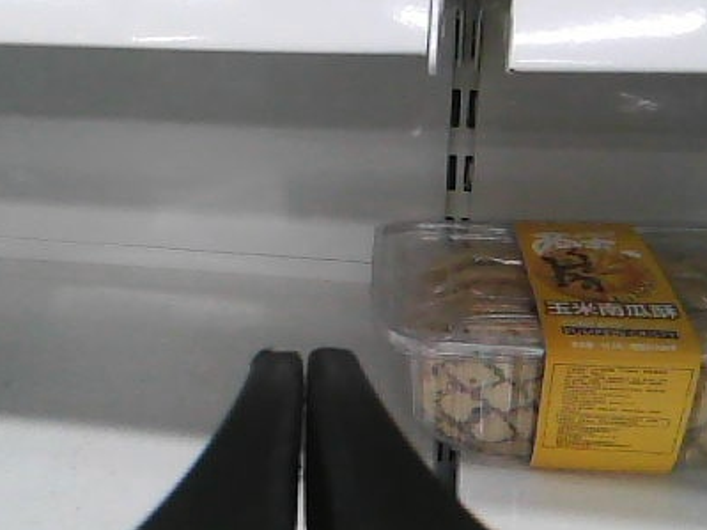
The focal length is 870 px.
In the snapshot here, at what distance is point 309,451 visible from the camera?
3.93 inches

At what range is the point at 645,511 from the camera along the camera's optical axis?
1.549ft

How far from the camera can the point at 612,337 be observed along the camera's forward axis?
0.446 meters

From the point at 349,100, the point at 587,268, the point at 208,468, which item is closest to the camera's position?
the point at 208,468

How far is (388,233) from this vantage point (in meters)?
0.572

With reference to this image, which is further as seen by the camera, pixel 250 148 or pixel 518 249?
pixel 250 148

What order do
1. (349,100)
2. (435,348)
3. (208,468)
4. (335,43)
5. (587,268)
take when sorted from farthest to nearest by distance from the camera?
(349,100)
(587,268)
(435,348)
(335,43)
(208,468)

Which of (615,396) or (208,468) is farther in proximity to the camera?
(615,396)

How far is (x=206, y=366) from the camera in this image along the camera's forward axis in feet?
1.942

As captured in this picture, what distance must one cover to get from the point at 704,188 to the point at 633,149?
0.182ft

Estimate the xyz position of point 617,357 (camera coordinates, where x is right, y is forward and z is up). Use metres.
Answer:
(0.128, 0.442, -0.044)

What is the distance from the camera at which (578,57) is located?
0.219 m

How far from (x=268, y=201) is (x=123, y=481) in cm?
26.1

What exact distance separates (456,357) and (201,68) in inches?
12.18

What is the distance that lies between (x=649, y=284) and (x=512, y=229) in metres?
0.099

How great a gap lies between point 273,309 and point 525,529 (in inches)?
10.38

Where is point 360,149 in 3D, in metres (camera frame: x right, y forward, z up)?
(0.005, 0.647, 0.086)

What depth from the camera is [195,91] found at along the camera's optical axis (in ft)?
2.120

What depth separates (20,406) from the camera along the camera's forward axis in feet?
1.806

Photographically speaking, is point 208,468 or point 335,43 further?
point 335,43

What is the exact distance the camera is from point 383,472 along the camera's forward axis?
3.43 inches

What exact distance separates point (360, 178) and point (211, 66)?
0.455 ft

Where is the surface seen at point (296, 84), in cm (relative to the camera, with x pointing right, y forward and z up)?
(-4.1, 63.1, 13.2)
